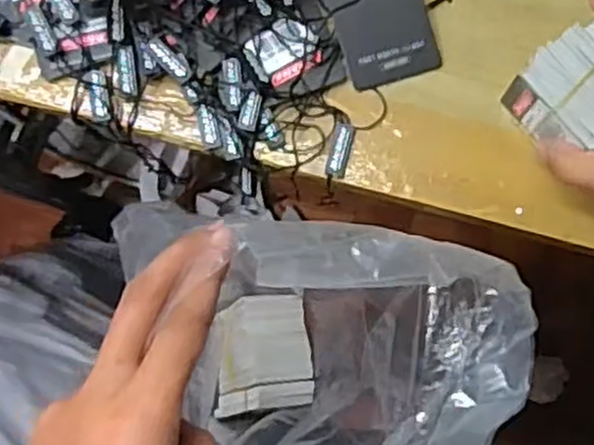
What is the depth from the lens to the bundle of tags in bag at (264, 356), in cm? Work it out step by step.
Opposite edges: (263, 294), (263, 414)
Real size across the view ~ 7.2 cm
Apparent size = 414 - 294 = 120 px
Focal length ~ 750 px
Depth = focal length * real size / apparent size = 750 * 7.2 / 120 = 45.0 cm
